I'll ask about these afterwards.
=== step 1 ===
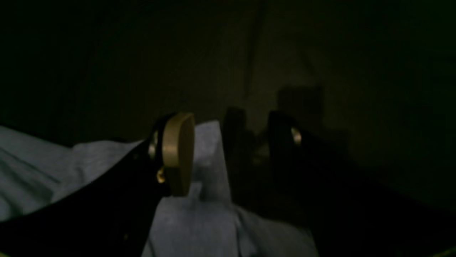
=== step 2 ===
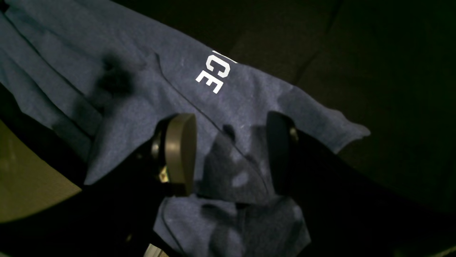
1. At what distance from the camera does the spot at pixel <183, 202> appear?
17.5 cm
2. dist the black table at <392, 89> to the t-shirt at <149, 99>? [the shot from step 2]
29.8 cm
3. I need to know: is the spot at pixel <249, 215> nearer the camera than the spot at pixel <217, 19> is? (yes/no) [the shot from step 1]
yes
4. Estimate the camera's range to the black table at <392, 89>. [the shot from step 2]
25.4 cm
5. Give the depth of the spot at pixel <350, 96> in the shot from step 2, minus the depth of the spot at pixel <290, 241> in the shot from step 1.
8.4 cm
